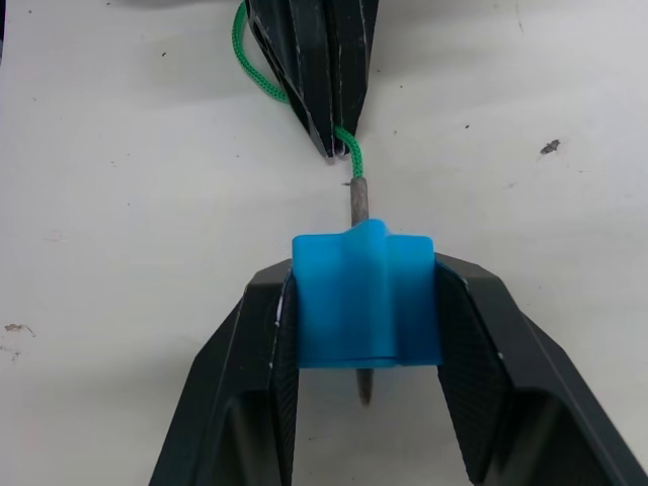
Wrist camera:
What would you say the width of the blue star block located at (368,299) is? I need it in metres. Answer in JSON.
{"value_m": 0.028}
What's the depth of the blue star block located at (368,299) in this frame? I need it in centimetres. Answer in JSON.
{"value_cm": 7.8}
